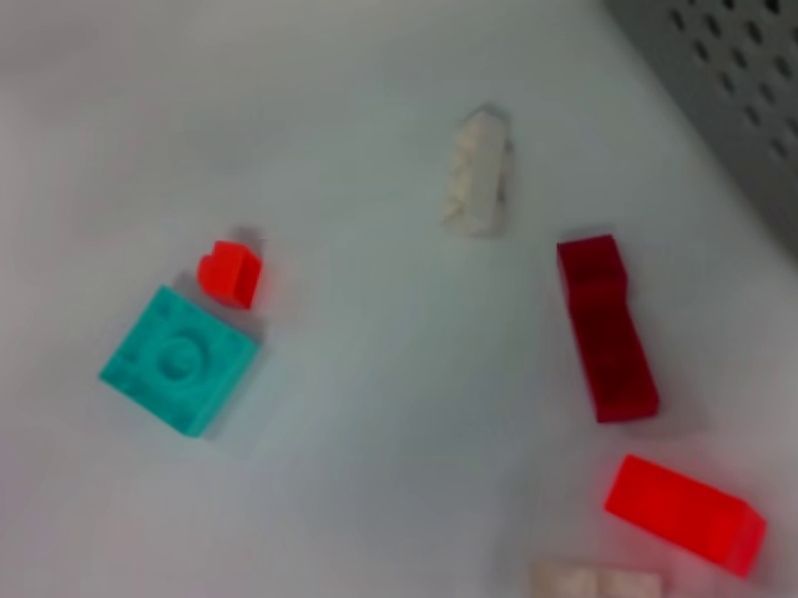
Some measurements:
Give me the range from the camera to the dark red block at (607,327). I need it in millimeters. The camera is 202 millimeters from the dark red block at (607,327).
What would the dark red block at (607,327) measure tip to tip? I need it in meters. Looks like 0.05 meters.
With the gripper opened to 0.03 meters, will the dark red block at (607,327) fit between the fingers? yes
